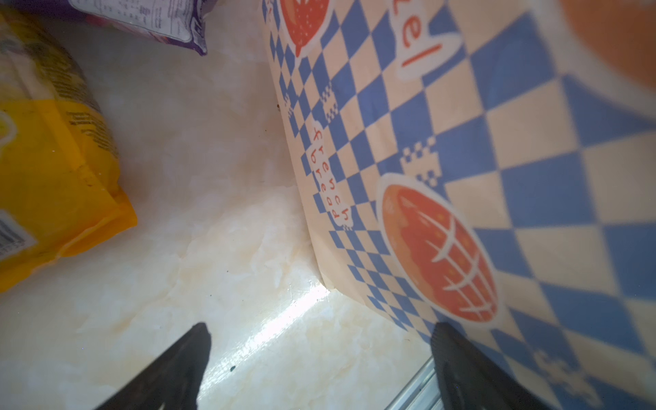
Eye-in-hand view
Prompt: Scanning this photo from bottom to top, which do you reach first, the small purple packet at column 165, row 20 or the yellow snack at column 65, row 204?
Response: the yellow snack

Prompt: Suppose the picture is drawn on a screen starting at its top row. Which shows up first, the small purple packet at column 165, row 20 or the yellow snack at column 65, row 204?
Response: the small purple packet

Prompt: A tight bounding box around the yellow snack at column 65, row 204 must grow to also include the small purple packet at column 165, row 20. Which side edge has to be pushed outward, the right or left one?
Response: right

Prompt: Which way does the yellow snack at column 65, row 204 slide in the picture if it's pulled toward the small purple packet at column 165, row 20, left or right?
Response: right

